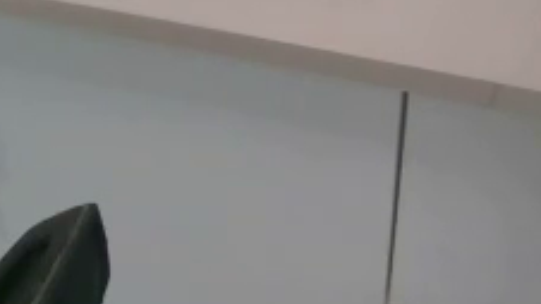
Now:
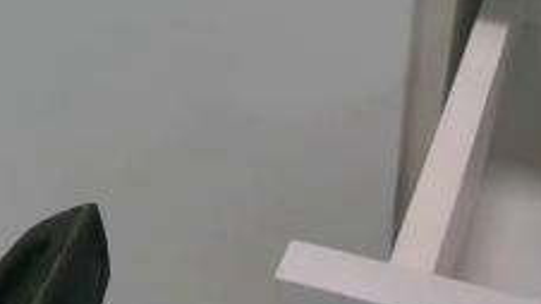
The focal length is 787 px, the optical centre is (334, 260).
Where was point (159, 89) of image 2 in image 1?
out of view
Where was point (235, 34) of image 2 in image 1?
out of view
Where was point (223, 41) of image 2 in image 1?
out of view
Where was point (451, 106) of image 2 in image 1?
out of view
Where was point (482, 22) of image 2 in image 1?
out of view
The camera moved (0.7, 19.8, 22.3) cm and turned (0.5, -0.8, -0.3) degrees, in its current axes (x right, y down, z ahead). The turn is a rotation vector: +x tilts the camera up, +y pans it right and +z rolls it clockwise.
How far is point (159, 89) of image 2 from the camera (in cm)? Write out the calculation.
Match in image 1: out of view, so can't triangulate
Estimated depth ≈ 50.3 cm
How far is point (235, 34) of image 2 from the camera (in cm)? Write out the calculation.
Match in image 1: out of view, so can't triangulate
Estimated depth ≈ 45.2 cm
